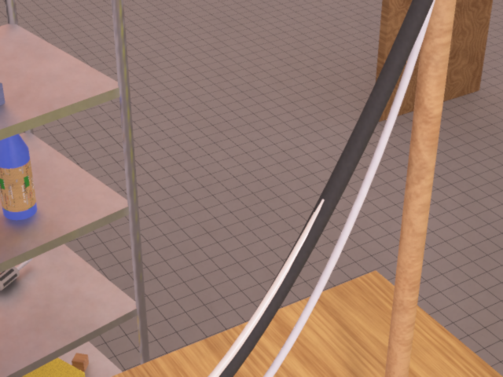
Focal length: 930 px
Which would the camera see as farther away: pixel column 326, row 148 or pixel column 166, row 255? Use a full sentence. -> Of pixel column 326, row 148 and pixel column 166, row 255, the one sitting further away is pixel column 326, row 148.
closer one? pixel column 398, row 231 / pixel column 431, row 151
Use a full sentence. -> Weighing pixel column 398, row 231 against pixel column 431, row 151 for camera distance, the nearer is pixel column 431, row 151.
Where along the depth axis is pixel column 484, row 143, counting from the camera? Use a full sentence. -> The photo places pixel column 484, row 143 at a depth of 9.6ft.
